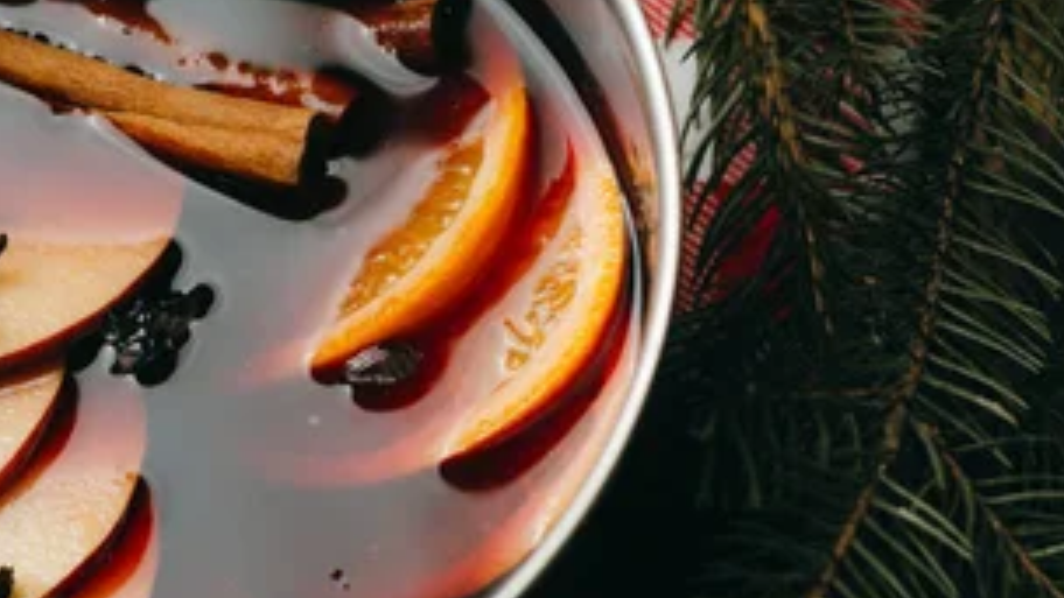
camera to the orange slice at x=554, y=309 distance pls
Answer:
Around 0.488 m.
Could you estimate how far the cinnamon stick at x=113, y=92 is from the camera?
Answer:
0.514 m from the camera.
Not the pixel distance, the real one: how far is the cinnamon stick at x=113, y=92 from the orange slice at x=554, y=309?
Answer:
Estimated: 0.075 m.
